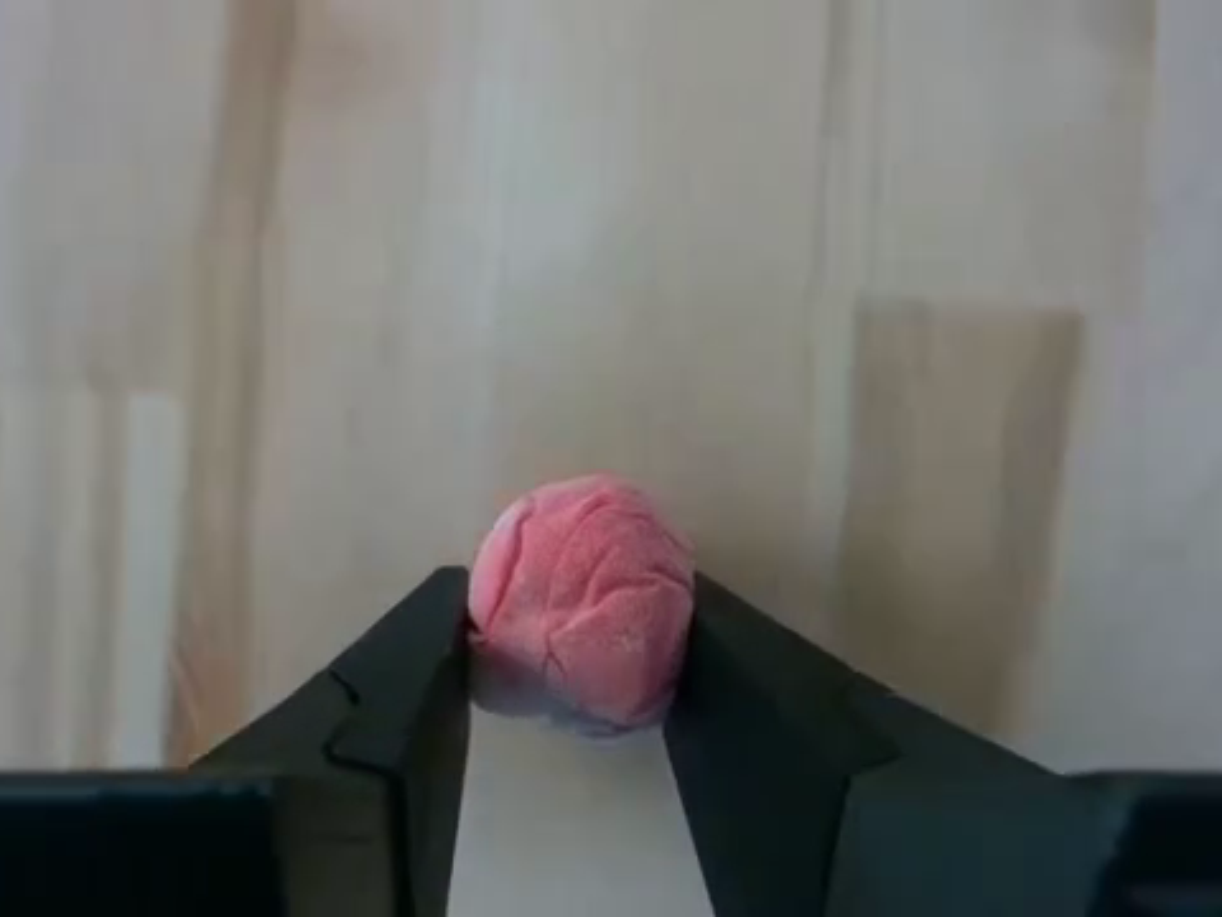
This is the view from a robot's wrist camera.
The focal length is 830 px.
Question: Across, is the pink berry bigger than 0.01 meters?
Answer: yes

